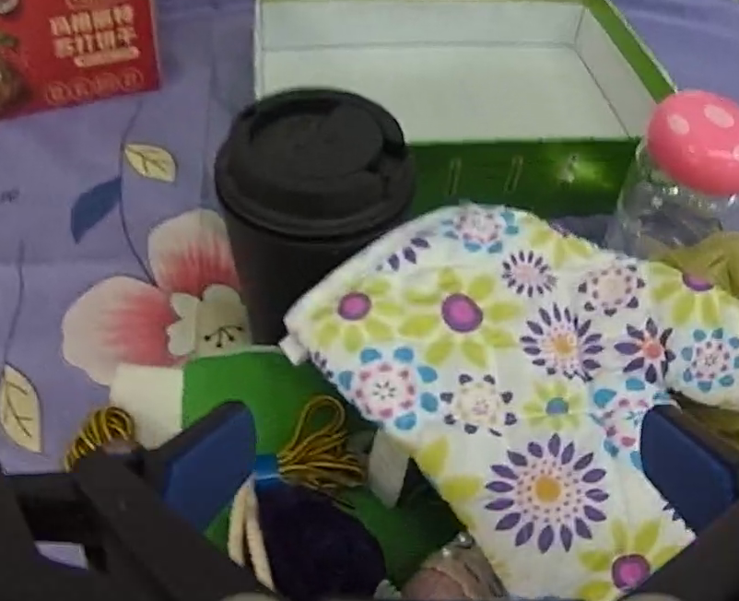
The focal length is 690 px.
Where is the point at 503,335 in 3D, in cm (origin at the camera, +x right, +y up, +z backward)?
(4.9, -1.3, -24.8)

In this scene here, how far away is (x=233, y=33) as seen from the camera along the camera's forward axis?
539 mm

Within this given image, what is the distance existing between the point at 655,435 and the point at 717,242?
0.177 metres

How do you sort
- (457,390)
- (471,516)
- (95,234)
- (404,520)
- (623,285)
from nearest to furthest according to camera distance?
(471,516)
(457,390)
(623,285)
(404,520)
(95,234)

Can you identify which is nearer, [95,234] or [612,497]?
[612,497]

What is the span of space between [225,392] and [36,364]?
12.0 centimetres

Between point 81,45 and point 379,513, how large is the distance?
37.9 cm

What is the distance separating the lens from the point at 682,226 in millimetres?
329

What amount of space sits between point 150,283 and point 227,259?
0.152 ft

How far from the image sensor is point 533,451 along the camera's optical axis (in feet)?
0.707

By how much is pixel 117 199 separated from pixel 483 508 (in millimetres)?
309

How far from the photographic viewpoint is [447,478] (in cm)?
21.4

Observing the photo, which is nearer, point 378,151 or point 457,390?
point 457,390

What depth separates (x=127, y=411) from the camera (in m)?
0.287

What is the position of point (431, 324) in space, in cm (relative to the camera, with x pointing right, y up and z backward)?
(2.2, -0.9, -24.7)

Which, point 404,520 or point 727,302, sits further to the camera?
point 404,520

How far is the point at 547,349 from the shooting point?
0.245m

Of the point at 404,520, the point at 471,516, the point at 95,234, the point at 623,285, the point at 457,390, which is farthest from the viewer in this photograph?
the point at 95,234

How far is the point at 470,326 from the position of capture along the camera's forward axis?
0.811 feet

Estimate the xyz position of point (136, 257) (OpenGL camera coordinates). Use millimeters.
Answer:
(-135, 23, -382)

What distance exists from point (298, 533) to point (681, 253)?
0.193 m

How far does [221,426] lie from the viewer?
0.124m

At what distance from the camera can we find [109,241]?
0.389m
